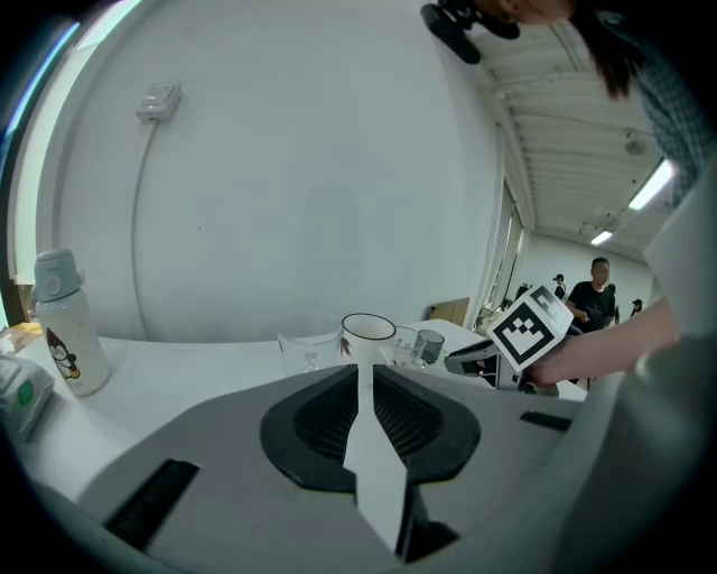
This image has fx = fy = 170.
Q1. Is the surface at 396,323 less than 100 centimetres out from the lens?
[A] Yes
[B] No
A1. [A]

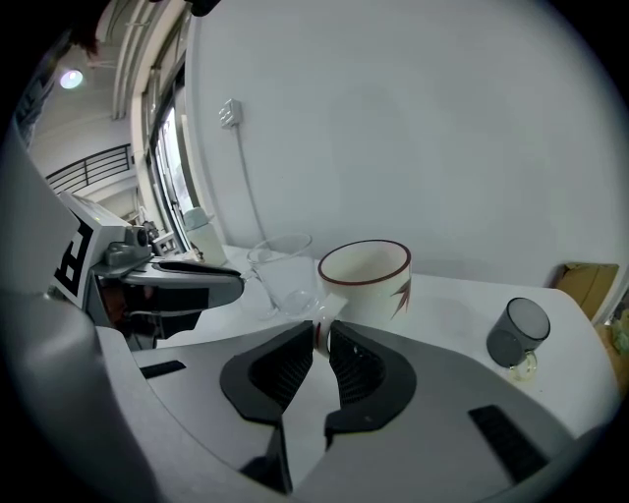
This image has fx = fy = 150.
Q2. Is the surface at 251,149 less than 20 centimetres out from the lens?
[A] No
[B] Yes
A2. [A]

